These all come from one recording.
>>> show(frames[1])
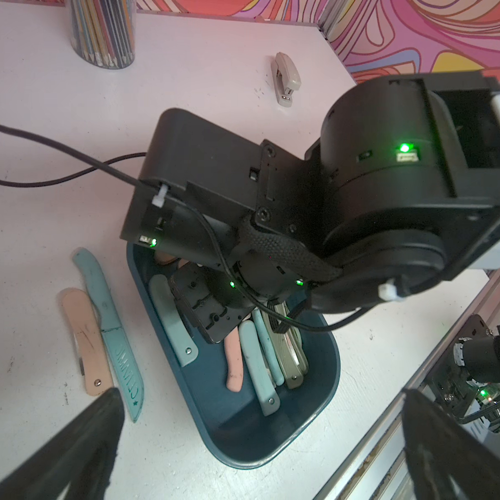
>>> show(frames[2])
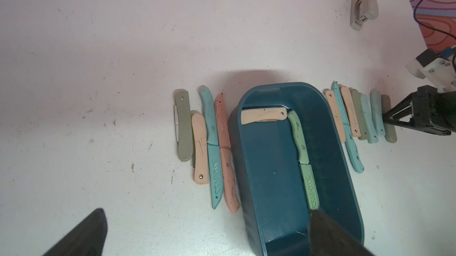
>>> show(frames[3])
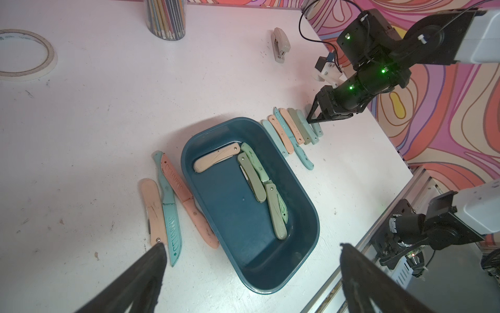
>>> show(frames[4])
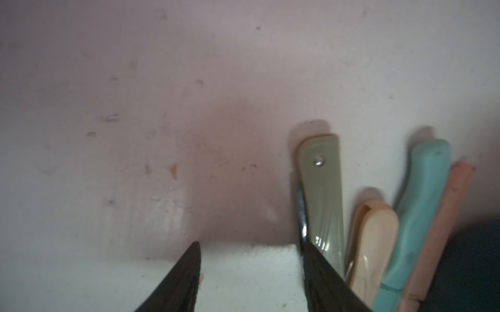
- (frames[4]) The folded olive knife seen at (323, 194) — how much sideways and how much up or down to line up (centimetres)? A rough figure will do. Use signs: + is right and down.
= +4, -3
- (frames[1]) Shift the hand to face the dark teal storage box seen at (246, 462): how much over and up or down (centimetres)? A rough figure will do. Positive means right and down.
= -1, +15
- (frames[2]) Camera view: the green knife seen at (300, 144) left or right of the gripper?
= right
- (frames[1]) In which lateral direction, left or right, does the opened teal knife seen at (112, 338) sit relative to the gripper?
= left
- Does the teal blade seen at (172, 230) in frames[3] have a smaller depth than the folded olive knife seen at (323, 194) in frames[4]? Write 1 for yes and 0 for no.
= 0
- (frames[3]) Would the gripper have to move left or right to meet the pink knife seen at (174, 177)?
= left
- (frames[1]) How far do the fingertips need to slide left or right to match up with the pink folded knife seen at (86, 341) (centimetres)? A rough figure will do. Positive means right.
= -16
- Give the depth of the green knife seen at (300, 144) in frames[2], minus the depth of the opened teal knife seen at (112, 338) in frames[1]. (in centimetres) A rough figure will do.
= 7
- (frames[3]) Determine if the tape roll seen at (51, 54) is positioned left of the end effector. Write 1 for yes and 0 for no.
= 1
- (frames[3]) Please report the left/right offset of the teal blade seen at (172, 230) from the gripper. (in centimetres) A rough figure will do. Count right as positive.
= -12
